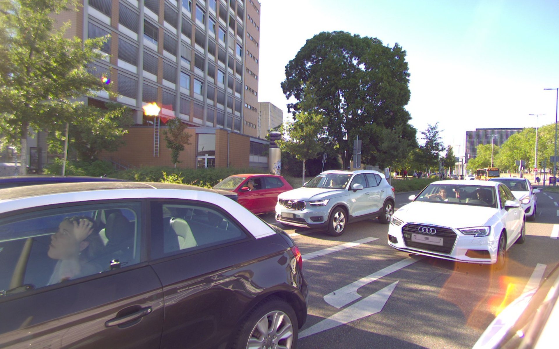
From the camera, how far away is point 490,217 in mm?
4596

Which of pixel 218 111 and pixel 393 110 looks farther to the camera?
pixel 218 111

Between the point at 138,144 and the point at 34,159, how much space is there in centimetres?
820

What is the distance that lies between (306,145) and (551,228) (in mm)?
10169

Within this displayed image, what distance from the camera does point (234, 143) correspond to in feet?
97.8

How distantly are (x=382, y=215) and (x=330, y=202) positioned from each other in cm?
268

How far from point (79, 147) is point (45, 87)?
793 inches

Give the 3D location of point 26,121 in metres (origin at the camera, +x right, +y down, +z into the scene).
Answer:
(-6.83, -1.31, 7.93)

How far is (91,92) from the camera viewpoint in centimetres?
976

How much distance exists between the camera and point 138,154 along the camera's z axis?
2910 cm

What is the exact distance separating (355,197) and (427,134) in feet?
97.9

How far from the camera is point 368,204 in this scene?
8034mm

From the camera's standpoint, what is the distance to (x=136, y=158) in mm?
29153

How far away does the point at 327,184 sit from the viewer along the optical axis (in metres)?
7.84

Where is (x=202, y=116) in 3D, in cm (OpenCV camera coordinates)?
(-1163, -833, 4582)

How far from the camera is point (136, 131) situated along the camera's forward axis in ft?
95.7

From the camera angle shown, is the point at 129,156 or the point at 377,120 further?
the point at 377,120

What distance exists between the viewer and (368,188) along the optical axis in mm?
8136

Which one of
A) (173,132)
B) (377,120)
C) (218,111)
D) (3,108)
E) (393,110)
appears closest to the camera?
(3,108)

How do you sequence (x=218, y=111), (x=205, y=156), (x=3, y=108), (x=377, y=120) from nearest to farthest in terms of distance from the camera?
(x=3, y=108) < (x=205, y=156) < (x=377, y=120) < (x=218, y=111)

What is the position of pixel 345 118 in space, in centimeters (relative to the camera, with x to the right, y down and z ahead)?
(812, -586, 3353)

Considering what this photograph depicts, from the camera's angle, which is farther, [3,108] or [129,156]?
[129,156]

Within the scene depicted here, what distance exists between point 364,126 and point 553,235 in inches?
986
